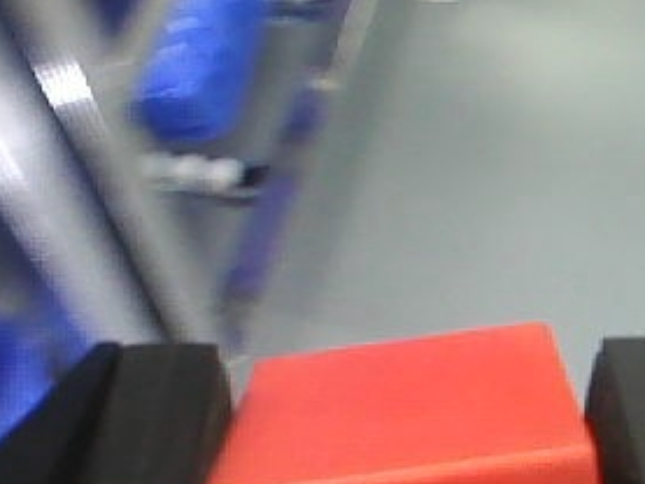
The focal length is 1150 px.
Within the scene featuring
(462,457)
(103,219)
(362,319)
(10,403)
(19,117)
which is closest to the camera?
(462,457)

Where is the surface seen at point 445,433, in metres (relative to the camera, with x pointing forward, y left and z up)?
(0.108, -0.012, -0.018)

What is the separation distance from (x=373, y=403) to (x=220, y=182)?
923 mm

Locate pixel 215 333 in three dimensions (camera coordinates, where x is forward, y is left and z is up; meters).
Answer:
(0.953, 0.086, -0.074)

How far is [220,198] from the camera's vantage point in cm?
105.3

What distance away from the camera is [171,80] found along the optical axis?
101.5cm

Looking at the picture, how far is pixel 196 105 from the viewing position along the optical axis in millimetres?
1035

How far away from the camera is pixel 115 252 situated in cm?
75.5

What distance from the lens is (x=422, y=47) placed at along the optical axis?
1405 mm

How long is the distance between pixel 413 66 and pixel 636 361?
130.8cm

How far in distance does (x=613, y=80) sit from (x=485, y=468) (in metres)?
1.315

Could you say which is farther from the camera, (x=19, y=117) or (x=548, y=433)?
(x=19, y=117)

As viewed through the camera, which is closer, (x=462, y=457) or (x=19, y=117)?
(x=462, y=457)

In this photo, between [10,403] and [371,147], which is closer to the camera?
[10,403]

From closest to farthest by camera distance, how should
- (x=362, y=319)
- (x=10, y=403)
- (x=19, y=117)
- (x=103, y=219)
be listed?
(x=19, y=117), (x=103, y=219), (x=10, y=403), (x=362, y=319)

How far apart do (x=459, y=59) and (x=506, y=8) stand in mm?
100

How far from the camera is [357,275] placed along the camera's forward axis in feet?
4.171

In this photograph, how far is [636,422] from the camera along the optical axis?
0.328 ft

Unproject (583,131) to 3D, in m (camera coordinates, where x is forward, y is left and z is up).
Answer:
(1.326, -0.306, 0.129)

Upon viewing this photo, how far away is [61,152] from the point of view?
2.125 ft

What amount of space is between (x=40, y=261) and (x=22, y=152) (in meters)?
0.110

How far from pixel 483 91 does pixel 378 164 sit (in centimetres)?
16.0

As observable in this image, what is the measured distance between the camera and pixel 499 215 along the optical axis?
4.228ft
